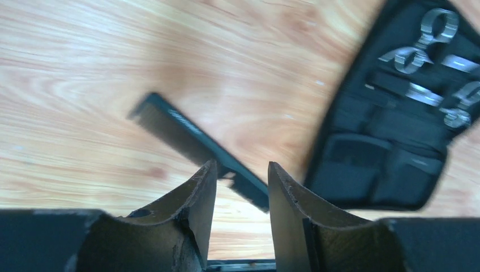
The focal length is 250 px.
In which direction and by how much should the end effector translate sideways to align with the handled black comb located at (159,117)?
From here, 2.5 in to the left.
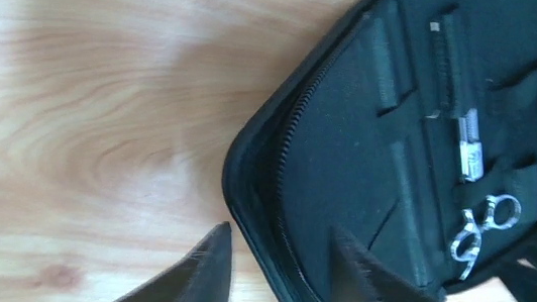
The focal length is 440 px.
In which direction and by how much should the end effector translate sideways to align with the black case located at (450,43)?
From here, 3.1 in to the right.
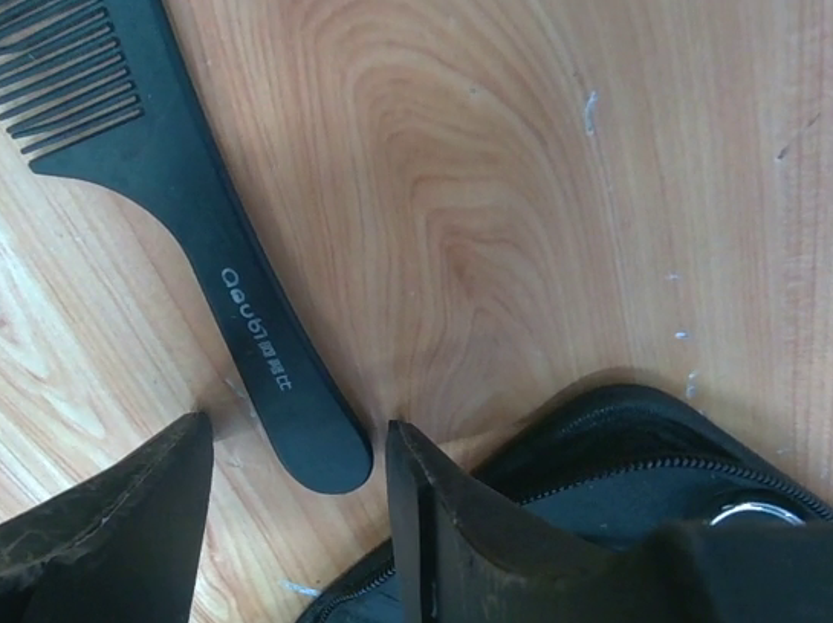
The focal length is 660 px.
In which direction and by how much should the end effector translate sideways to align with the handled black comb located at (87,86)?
From here, 1.2 in to the left.
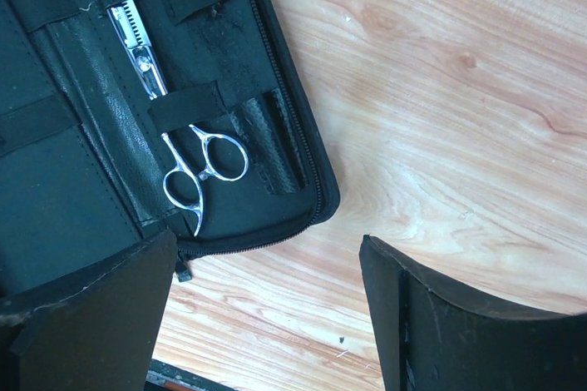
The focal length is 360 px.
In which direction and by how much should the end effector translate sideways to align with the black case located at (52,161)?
From here, 4.8 in to the left.
